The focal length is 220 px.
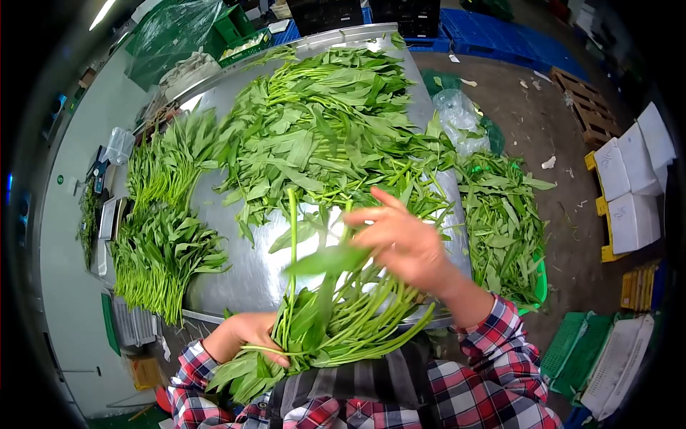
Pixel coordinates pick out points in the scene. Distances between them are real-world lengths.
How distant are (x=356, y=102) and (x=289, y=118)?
18.5cm

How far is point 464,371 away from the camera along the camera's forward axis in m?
0.17

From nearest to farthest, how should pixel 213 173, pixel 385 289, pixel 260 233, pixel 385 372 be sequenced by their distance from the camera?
pixel 385 372 → pixel 385 289 → pixel 260 233 → pixel 213 173

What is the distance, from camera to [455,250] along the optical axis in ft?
1.53

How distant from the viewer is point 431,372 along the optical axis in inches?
7.83

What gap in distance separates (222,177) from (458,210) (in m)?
0.71

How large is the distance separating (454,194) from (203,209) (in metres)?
0.76

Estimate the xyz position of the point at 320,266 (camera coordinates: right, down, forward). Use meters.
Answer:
(-0.023, 0.044, 0.183)

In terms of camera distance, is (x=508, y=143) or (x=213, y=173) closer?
(x=213, y=173)

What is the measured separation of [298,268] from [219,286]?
522 mm

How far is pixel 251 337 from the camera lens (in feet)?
0.79

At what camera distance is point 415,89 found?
593mm

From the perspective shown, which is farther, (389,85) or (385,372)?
(389,85)

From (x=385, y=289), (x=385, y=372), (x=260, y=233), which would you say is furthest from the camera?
(x=260, y=233)

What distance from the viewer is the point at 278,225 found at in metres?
0.56

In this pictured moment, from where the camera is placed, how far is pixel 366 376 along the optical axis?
0.21 meters

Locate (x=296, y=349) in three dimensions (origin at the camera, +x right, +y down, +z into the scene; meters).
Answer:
(-0.060, 0.159, 0.221)

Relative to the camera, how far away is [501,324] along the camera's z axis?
210 mm

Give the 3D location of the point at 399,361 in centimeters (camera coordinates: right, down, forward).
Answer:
(6.8, 19.0, 23.4)

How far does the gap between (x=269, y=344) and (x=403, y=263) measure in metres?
0.20

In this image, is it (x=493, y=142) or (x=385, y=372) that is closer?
(x=385, y=372)

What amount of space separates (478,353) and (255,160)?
2.165 feet

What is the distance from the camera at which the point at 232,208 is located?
0.60m
